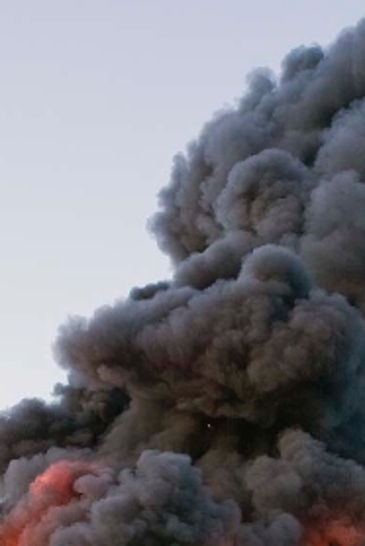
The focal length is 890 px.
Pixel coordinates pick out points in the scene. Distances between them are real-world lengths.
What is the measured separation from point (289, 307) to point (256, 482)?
10.0 m

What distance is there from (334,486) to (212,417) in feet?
35.7

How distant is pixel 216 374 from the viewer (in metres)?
49.7

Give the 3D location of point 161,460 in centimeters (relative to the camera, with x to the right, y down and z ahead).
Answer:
(-102, 923, 4297)

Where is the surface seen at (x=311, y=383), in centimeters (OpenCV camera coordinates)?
(706, 613, 4811)

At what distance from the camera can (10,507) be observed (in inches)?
1947

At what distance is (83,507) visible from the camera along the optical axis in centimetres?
4401

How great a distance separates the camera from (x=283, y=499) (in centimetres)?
4453

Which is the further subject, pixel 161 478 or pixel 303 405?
pixel 303 405

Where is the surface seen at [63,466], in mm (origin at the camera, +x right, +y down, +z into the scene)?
(-6518, 10657, 48339)

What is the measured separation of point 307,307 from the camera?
159ft

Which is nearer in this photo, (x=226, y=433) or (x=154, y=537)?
(x=154, y=537)

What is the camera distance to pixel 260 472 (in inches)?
1835

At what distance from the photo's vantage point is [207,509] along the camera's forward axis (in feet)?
142

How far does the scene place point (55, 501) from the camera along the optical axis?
46380mm

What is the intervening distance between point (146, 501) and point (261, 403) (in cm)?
1164

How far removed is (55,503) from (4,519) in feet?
12.0

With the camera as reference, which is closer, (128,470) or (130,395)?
(128,470)

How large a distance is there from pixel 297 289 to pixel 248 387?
20.4ft

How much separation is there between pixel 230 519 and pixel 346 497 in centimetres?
613

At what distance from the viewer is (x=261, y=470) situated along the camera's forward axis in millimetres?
46671
